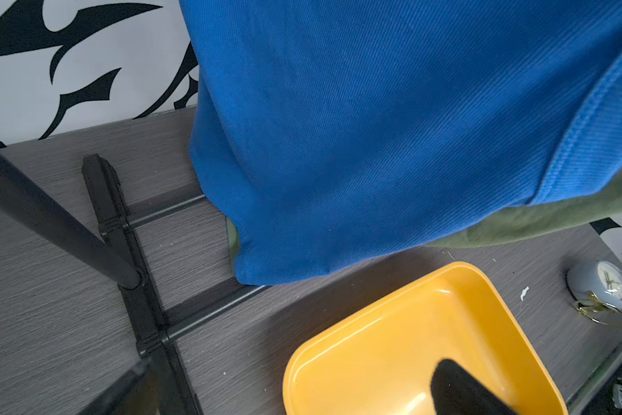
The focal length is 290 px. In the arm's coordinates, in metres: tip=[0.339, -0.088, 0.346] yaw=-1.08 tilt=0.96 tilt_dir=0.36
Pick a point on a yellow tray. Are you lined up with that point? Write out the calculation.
Yellow tray: at (358, 375)
Spot straight below the gripper: (245, 375)
Error right in the image ~ 0.157 m
Error up in the image ~ -0.001 m
Image right, in the arm's axes = (cos(yaw), sin(yaw)) = (cos(-1.08), sin(-1.08)) = (0.471, -0.882)
Image up, in the arm's axes = (-sin(yaw), cos(yaw)) = (0.882, 0.471)
Move = error right * image right + error up * image up = 0.157 * (0.471, -0.882) + (-0.001) * (0.882, 0.471) = (0.073, -0.139) m
New position = tip + move = (0.339, -0.088) + (0.073, -0.139) = (0.412, -0.227) m
Distance to move = sqrt(0.073**2 + (-0.139)**2) = 0.157 m
Lined up (within 0.02 m)? 0.157 >= 0.02, so no
